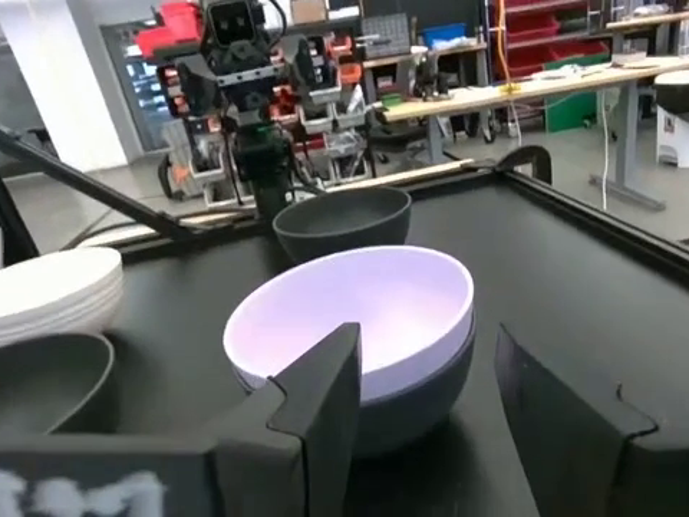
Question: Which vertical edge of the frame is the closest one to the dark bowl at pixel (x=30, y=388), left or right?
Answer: left

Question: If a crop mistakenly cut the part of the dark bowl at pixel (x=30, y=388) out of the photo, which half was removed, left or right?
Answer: left

